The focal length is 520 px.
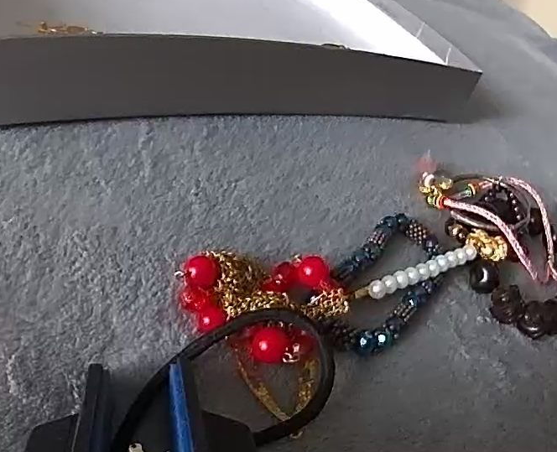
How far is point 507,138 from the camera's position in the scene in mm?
330

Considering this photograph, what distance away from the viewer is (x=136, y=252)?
144 millimetres

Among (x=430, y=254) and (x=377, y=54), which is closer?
(x=430, y=254)

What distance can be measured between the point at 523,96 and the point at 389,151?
274 mm

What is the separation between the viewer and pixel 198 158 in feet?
0.608

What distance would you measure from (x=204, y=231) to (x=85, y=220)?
0.037 m

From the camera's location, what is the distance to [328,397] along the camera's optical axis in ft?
0.429

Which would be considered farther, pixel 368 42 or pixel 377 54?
pixel 368 42

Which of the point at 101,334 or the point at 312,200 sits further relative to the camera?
the point at 312,200

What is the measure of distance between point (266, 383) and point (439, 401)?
57mm

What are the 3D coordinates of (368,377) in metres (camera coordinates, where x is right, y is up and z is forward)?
(0.027, -0.042, 0.142)

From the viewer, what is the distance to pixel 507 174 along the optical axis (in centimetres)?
28.5

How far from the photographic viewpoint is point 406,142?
0.259m

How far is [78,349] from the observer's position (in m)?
0.115

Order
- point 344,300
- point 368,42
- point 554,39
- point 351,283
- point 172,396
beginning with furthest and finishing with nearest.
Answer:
1. point 554,39
2. point 368,42
3. point 351,283
4. point 344,300
5. point 172,396

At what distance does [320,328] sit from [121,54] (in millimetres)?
110

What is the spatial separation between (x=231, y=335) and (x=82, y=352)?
0.038 meters

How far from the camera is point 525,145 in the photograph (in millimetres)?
338

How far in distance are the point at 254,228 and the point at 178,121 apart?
2.35 inches

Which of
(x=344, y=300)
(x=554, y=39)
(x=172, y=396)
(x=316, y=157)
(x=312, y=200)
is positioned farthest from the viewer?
(x=554, y=39)

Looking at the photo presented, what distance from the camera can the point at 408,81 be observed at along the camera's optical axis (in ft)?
0.830

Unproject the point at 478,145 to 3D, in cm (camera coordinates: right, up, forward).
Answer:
(12.4, 4.9, 29.8)

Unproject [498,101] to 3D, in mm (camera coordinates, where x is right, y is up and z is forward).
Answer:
(184, 100, 387)
